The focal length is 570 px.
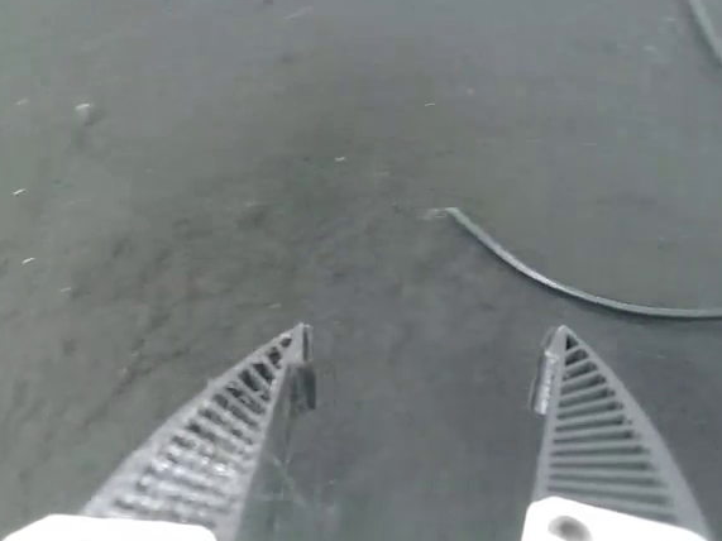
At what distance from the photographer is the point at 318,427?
0.19m

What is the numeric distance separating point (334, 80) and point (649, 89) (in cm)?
13.6

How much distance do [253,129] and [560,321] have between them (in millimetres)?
155

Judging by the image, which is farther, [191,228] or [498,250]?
[191,228]

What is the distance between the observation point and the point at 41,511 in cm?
18.7

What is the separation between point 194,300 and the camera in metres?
0.22

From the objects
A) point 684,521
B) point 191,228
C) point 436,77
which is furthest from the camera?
point 436,77

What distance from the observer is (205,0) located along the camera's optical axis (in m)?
0.31

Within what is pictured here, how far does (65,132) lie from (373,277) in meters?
0.17

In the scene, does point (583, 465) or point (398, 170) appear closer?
point (583, 465)

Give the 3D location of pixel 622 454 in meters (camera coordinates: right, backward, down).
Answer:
(0.043, -0.094, 0.030)

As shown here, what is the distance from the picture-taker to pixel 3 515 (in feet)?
0.62

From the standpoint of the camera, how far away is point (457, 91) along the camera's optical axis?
0.830 ft

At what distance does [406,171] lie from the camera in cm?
23.5

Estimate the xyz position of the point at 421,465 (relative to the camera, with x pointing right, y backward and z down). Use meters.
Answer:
(0.019, -0.178, 0.060)

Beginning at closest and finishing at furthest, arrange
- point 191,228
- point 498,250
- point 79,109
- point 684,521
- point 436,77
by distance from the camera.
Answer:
point 684,521
point 498,250
point 191,228
point 436,77
point 79,109

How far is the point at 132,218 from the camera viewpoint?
0.24 metres

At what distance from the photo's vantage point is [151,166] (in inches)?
10.07

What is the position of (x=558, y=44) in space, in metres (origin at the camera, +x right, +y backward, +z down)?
(0.088, -0.258, -0.101)

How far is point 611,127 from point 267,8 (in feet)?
0.60

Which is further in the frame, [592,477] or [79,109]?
[79,109]

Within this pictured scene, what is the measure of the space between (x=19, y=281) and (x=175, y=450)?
0.18 metres

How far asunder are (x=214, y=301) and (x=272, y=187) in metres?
0.06
